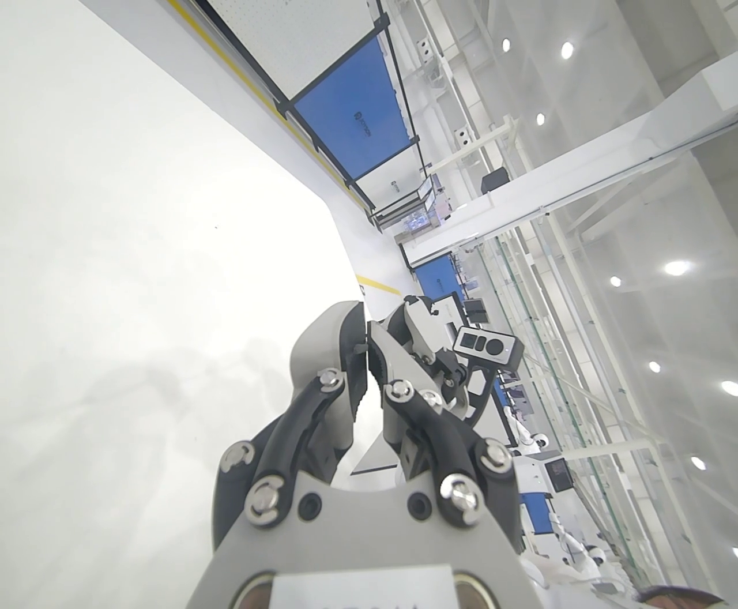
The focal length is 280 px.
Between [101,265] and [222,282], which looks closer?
[101,265]

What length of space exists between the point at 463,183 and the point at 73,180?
5.074 meters

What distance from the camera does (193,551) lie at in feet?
0.602

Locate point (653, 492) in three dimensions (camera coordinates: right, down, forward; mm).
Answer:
(4178, 2471, 3516)

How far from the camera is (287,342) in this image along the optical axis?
367 mm

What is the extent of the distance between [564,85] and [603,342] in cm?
327.4

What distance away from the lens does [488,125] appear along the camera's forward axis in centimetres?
420.7

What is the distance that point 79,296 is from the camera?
178 millimetres

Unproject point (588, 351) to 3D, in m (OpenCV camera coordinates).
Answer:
(3.449, 0.464, 3.980)

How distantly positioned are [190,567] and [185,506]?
40 mm

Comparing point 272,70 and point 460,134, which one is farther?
point 460,134

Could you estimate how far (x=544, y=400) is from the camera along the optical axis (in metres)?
4.628

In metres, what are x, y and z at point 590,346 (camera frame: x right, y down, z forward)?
(3.437, 0.388, 3.925)

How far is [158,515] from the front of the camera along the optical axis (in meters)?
0.174

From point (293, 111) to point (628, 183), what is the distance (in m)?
3.341

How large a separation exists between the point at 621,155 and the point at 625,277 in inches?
63.94

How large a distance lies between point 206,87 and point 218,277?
4.689 feet

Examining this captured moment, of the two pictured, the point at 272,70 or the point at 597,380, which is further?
the point at 597,380

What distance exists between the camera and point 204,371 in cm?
24.5

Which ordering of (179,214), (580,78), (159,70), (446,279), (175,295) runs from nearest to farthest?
(175,295), (179,214), (159,70), (580,78), (446,279)

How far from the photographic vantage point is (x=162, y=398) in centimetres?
20.4

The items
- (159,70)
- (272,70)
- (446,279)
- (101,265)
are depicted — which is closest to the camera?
(101,265)

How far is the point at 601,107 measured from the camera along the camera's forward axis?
8.164ft
